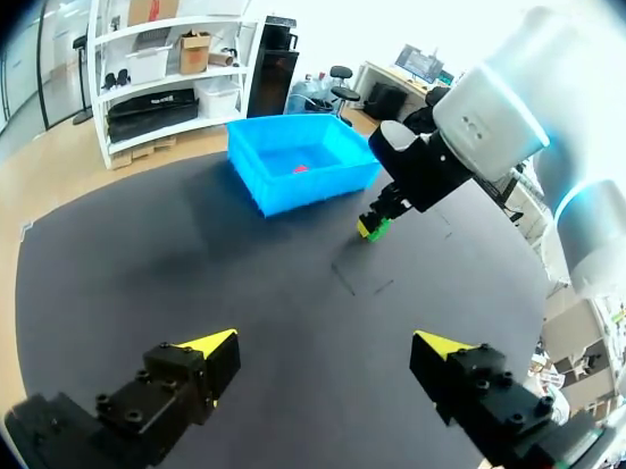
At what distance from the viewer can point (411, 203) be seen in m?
0.241

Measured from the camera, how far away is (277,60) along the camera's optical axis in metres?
1.538

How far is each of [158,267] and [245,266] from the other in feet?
0.366

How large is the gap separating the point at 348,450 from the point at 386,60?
128.55 inches

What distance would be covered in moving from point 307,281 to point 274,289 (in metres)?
0.042

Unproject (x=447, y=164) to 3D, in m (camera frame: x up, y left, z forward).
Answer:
(0.069, -0.126, 0.195)

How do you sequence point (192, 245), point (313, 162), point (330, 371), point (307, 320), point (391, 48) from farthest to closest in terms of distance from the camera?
1. point (391, 48)
2. point (313, 162)
3. point (192, 245)
4. point (307, 320)
5. point (330, 371)

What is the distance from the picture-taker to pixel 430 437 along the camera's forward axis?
18.0 centimetres

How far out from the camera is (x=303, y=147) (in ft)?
1.521

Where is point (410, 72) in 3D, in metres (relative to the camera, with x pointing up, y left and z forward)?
(1.969, -1.130, 2.204)

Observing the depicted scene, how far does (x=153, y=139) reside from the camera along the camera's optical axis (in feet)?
4.362

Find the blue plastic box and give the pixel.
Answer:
(297,166)

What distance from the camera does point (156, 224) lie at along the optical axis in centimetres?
27.8

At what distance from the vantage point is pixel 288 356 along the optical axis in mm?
223

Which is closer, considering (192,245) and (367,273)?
(192,245)

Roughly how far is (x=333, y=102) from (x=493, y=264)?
2.196 m

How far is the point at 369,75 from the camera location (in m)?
2.335

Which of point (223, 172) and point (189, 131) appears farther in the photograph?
point (189, 131)
